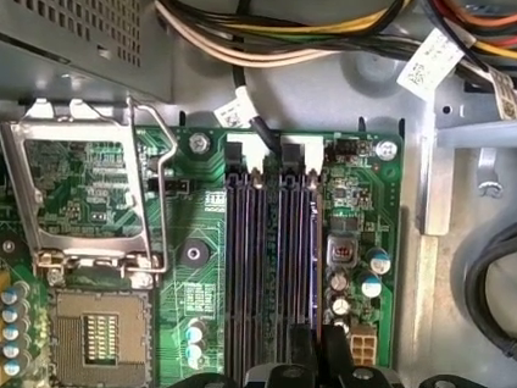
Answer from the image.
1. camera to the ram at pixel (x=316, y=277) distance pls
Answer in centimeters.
17.9
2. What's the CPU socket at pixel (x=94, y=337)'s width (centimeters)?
3.8
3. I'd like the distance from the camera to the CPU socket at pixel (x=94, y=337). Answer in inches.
7.7
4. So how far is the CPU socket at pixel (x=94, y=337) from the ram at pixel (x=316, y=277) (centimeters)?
9.4
